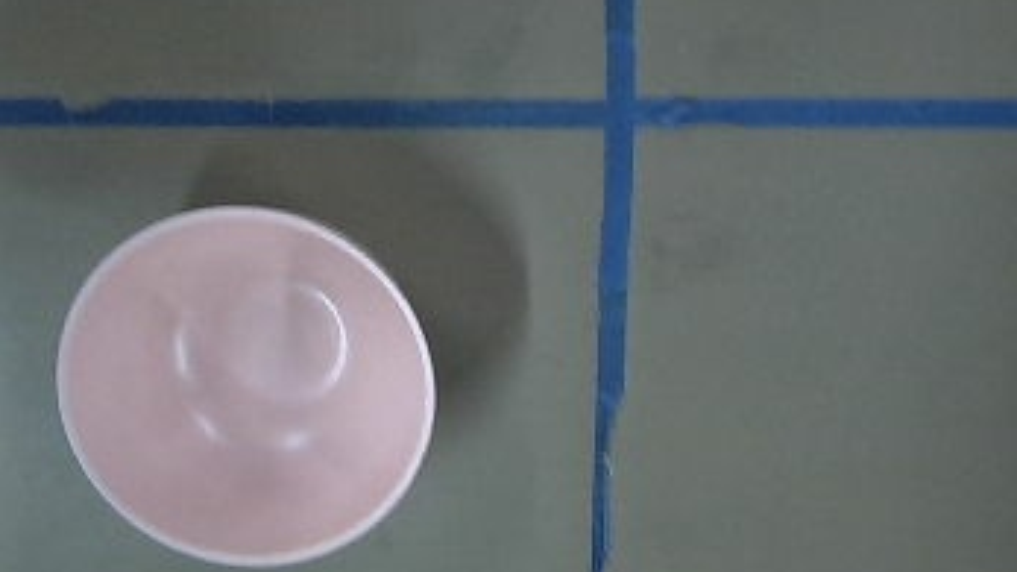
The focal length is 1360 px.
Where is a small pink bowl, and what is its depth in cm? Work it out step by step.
Location: (247, 365)
Edges: (60, 387), (432, 387)
Apparent size = 432 − 60 = 372 px
Real size ≈ 12.1 cm
Depth = focal length × real size ÷ apparent size = 1360 × 12.1 ÷ 372 = 44.2 cm
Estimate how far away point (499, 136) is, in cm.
46.5
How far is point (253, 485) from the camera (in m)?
0.474
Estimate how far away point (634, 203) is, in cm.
46.8
